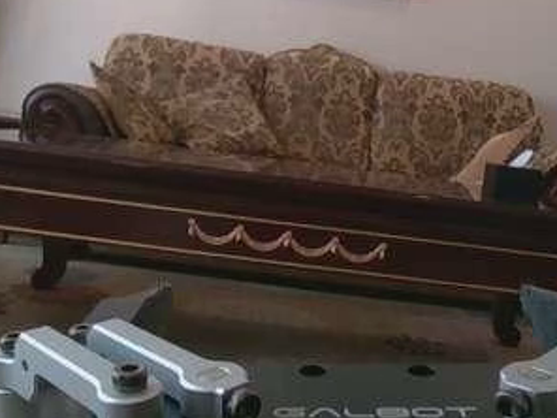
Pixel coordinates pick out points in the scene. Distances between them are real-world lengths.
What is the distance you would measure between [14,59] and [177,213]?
2.458m

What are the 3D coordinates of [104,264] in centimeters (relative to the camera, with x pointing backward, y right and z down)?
(-284.2, -65.3, 20.3)

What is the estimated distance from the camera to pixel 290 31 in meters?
3.697

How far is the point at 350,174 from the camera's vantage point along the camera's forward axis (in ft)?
6.845

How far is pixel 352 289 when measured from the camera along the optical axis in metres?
2.810

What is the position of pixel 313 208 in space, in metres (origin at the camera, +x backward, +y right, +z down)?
(-1.688, 0.080, -0.005)

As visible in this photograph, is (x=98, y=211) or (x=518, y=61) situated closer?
(x=98, y=211)

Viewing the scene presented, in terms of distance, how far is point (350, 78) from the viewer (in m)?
3.448

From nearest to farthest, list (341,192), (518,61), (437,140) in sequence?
(341,192) < (437,140) < (518,61)

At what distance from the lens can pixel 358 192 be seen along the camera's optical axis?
1660mm

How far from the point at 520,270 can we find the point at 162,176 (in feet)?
2.769

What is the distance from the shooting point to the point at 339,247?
1.702 metres

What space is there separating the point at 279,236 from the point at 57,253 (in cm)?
101.9

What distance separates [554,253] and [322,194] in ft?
1.812

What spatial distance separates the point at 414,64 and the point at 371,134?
53.8 centimetres

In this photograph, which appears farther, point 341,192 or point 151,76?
point 151,76

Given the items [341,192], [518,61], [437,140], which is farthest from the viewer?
[518,61]

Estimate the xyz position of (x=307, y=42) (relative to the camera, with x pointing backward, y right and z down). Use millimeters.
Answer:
(-3701, 149, -853)

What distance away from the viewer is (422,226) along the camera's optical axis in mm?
1684

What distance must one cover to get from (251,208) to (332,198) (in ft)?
0.608

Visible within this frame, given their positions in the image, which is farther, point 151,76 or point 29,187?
point 151,76

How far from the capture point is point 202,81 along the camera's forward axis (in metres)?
3.392

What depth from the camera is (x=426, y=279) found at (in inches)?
67.13
